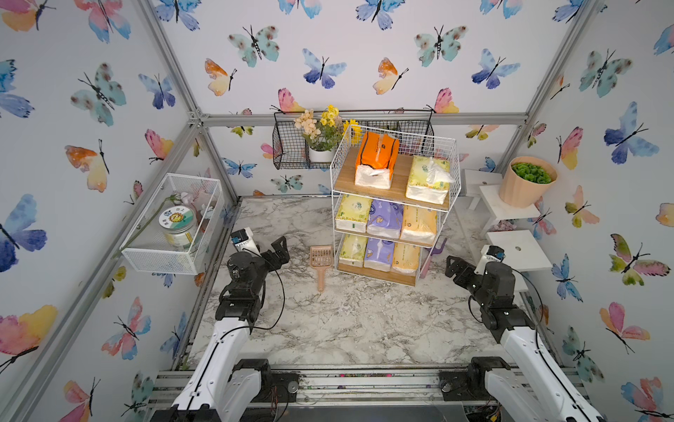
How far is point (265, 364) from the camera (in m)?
0.682
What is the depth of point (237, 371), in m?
0.636
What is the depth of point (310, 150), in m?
0.925
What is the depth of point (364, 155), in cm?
66.1
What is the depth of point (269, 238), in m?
1.092
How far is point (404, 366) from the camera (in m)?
0.809
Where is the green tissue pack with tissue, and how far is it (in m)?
(429, 178), 0.630 m
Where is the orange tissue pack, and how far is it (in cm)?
(376, 159), 64.8 cm
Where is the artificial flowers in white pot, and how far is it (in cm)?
(322, 140), 94.2 cm
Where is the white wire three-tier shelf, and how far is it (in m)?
(394, 193), 0.676 m
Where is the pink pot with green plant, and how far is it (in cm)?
(525, 180), 79.0 cm
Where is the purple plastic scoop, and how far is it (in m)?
(434, 250), 1.054 m
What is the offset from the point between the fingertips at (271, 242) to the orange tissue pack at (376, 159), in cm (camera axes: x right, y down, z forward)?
30.3, -21.3, -15.8
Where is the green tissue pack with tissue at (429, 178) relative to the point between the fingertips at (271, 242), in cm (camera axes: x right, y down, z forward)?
42.7, -16.3, -17.5
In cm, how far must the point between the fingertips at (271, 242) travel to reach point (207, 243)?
17.3
